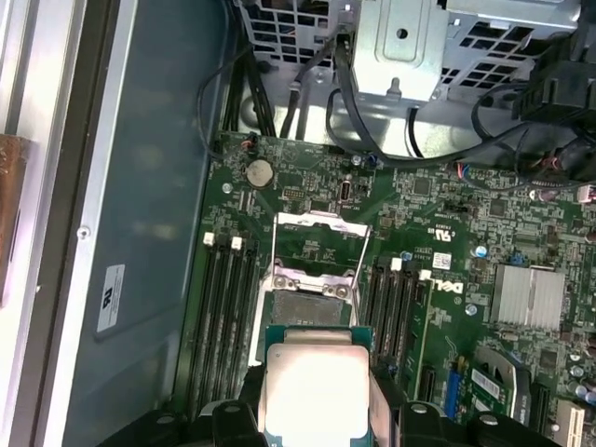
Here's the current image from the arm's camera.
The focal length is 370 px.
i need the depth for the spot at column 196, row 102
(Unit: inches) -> The photo places the spot at column 196, row 102 at a depth of 9.6 inches.
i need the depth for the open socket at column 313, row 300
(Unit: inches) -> The photo places the open socket at column 313, row 300 at a depth of 10.9 inches.
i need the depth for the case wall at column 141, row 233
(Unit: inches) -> The photo places the case wall at column 141, row 233 at a depth of 7.6 inches.
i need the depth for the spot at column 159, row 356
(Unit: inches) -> The photo places the spot at column 159, row 356 at a depth of 10.0 inches.
